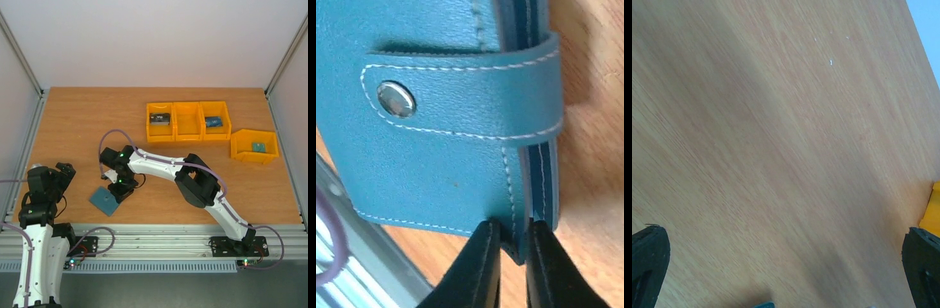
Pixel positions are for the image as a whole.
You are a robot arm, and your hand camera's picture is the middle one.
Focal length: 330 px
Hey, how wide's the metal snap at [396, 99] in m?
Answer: 0.010 m
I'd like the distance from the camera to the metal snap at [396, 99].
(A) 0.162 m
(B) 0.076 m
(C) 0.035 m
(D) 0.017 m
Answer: B
